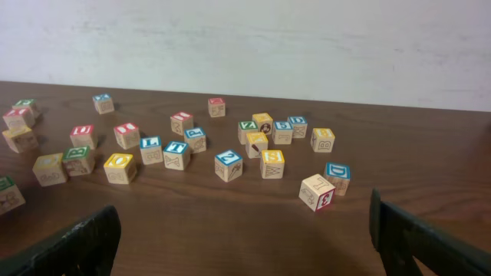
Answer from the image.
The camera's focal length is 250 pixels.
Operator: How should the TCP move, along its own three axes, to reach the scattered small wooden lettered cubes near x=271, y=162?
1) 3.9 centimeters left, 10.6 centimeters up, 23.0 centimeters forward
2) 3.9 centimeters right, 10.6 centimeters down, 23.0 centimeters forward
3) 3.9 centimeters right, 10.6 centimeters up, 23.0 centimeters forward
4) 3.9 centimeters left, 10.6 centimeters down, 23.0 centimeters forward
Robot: 2
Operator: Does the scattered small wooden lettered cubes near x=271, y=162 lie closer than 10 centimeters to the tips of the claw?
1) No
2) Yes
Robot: 1
